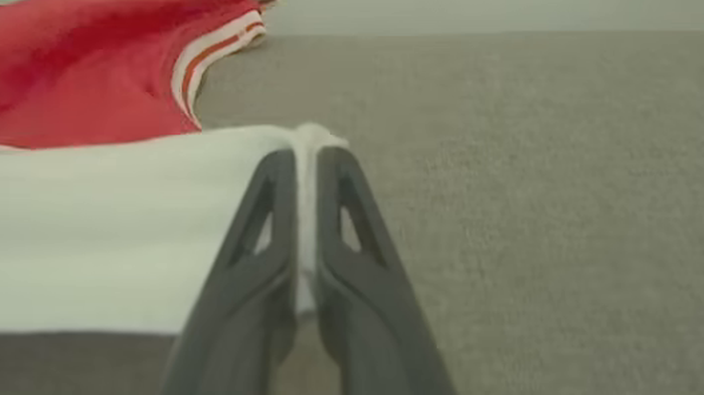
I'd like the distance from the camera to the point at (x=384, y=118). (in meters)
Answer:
0.307 meters.
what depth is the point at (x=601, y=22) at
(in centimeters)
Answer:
51.7 centimeters.
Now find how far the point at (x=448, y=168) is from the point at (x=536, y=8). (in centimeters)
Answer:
29.7 centimeters.
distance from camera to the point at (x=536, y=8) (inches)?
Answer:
20.2 inches.
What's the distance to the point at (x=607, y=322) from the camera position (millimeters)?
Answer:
211 millimeters.
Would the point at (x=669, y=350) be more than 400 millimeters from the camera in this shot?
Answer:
No.
